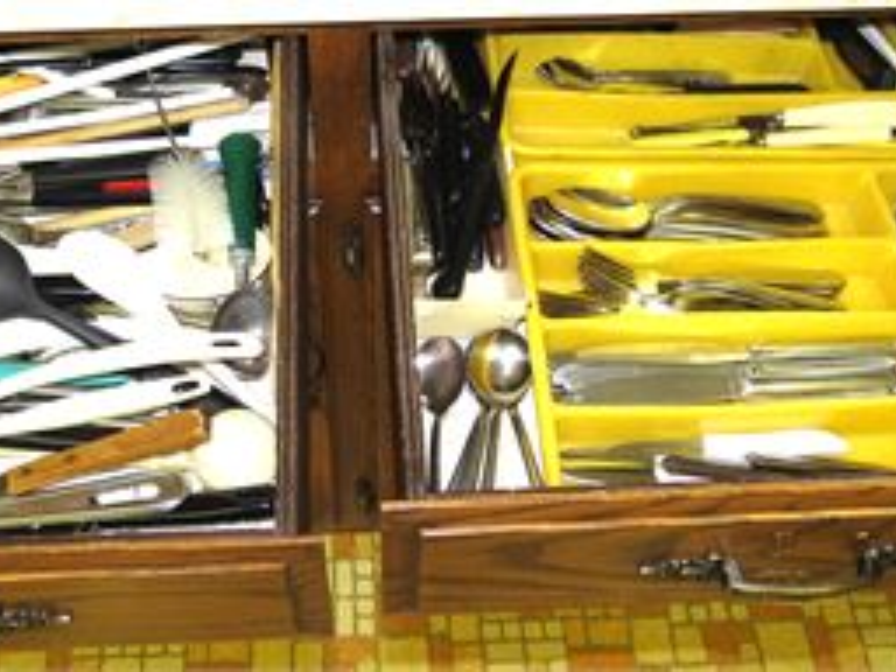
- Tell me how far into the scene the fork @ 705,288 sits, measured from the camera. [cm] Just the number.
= 116
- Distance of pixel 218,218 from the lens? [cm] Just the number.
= 113
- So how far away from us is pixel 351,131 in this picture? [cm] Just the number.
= 115
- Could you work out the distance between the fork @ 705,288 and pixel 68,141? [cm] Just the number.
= 44
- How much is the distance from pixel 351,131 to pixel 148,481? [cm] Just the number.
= 28
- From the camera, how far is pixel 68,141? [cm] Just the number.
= 115
